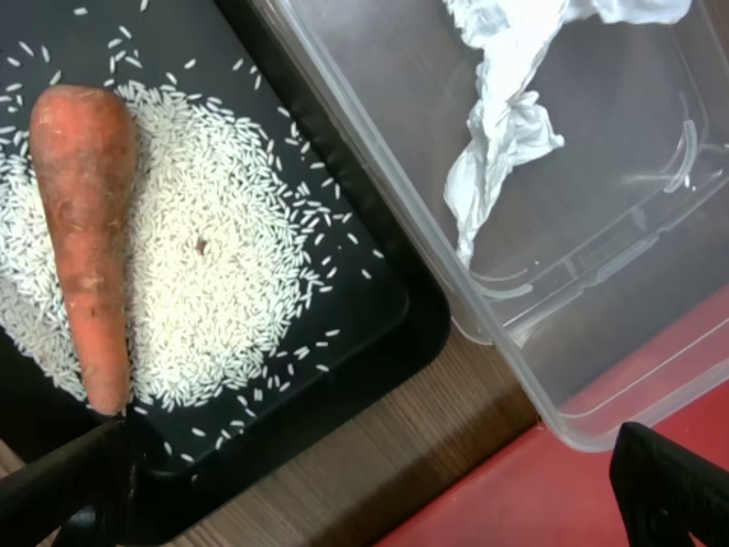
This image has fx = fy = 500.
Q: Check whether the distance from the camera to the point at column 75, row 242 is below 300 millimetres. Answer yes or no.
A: yes
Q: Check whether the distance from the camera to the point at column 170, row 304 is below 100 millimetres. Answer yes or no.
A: no
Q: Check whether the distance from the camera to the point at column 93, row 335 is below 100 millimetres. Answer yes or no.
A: no
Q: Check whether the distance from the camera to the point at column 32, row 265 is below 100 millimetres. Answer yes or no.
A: no
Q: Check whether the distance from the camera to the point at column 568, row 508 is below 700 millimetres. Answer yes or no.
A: yes
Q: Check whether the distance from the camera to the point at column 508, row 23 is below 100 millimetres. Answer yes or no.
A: no
